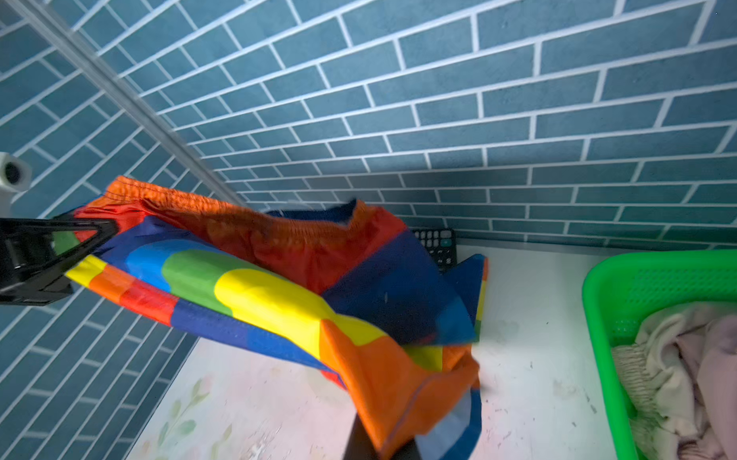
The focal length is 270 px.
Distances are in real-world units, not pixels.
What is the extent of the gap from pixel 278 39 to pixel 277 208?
18.25 inches

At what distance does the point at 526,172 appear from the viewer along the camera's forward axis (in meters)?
0.410

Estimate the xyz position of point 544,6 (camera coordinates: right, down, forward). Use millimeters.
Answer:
(172, -205, 260)

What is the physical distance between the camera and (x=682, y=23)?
0.231 metres

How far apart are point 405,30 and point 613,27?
8.14 inches

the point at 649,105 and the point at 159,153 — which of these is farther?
the point at 159,153

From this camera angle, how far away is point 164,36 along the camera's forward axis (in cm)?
45.1

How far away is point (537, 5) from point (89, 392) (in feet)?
3.203

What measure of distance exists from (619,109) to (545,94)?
80mm

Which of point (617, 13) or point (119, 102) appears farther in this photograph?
point (119, 102)

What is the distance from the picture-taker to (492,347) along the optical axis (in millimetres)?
428

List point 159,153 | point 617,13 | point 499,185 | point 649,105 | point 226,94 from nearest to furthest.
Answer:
point 617,13
point 649,105
point 499,185
point 226,94
point 159,153

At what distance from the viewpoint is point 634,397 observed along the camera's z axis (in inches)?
12.91

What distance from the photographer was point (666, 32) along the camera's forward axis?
0.783 feet

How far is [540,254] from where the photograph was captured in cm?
48.4

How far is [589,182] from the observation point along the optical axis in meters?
0.376

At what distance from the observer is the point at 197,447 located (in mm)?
537

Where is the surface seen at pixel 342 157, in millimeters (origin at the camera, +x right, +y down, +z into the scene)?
(-50, -131, 531)

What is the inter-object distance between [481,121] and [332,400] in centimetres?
50.3

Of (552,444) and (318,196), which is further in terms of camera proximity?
(318,196)

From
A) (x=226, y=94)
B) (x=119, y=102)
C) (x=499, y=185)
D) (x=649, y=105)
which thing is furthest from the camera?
(x=119, y=102)

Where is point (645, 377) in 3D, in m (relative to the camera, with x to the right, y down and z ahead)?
(0.367, 0.183, 0.335)

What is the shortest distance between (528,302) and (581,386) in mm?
127
